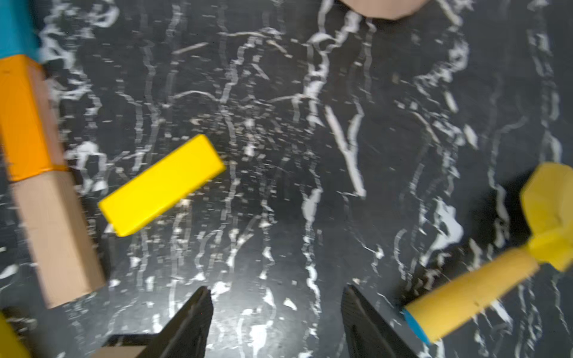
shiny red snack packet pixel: not in this picture
